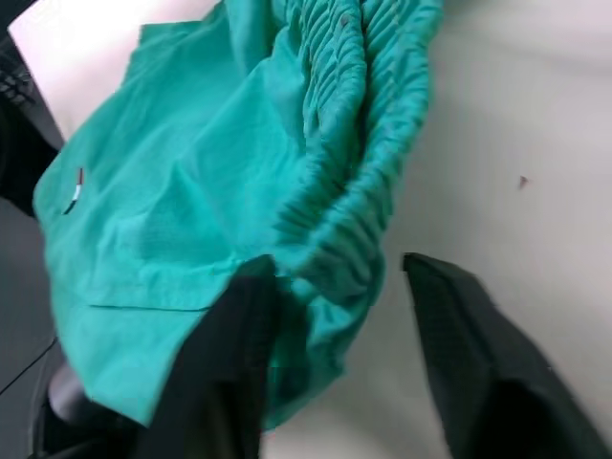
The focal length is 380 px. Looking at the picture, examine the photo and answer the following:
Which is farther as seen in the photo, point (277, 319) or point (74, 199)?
point (74, 199)

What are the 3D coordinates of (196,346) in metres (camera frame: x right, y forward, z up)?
(-0.019, 0.065, -0.020)

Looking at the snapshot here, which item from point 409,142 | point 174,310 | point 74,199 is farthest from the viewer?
point 74,199

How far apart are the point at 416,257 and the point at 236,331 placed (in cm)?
4.1

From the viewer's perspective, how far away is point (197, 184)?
0.145m

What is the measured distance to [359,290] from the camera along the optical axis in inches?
3.21

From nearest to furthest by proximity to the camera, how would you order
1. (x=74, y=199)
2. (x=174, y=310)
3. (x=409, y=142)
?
(x=409, y=142), (x=174, y=310), (x=74, y=199)

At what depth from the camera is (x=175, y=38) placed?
236 millimetres

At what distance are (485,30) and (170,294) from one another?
0.614 feet

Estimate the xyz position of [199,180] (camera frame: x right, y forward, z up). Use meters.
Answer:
(-0.040, 0.144, 0.019)

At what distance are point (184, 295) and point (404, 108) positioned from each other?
0.094 metres

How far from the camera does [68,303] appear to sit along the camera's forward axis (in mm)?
163

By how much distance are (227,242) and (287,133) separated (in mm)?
44

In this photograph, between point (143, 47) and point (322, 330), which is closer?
point (322, 330)

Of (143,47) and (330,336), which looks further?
(143,47)

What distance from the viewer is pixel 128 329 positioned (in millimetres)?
135

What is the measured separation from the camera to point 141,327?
0.132 metres

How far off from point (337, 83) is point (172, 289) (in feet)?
0.290

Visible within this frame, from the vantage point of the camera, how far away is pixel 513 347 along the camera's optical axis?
0.063 metres

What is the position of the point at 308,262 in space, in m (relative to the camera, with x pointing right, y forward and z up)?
(0.001, 0.075, -0.007)

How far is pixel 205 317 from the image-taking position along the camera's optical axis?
7.0 centimetres

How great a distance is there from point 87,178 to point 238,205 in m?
0.123

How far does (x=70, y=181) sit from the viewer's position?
0.212 metres
